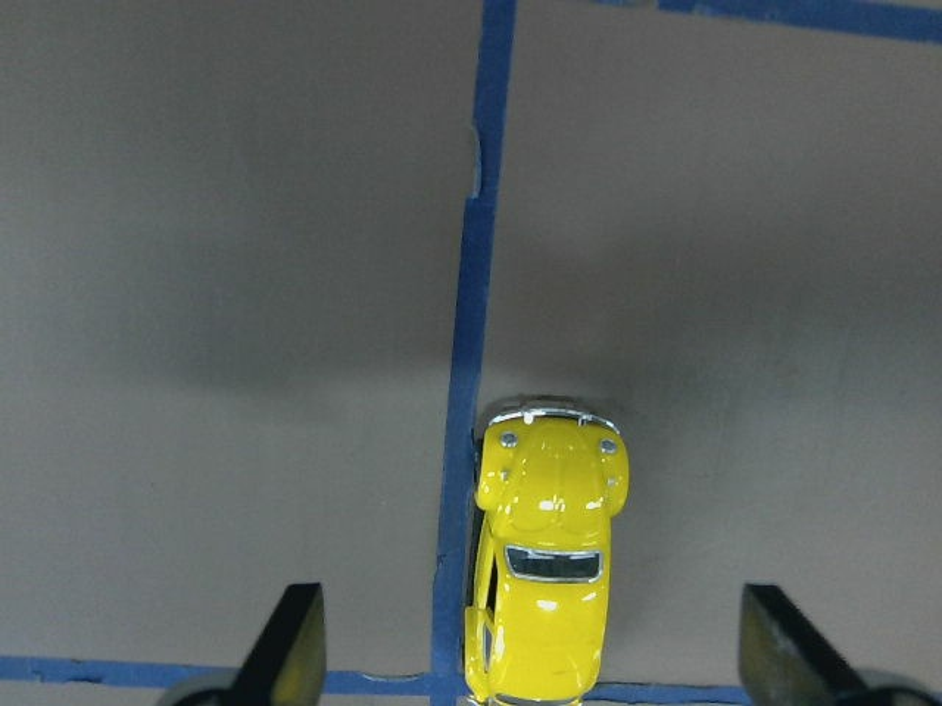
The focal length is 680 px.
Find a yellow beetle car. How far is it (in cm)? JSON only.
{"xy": [551, 491], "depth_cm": 20.8}
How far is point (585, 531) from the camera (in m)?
0.21
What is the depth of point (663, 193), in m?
0.21
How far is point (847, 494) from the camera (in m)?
0.24
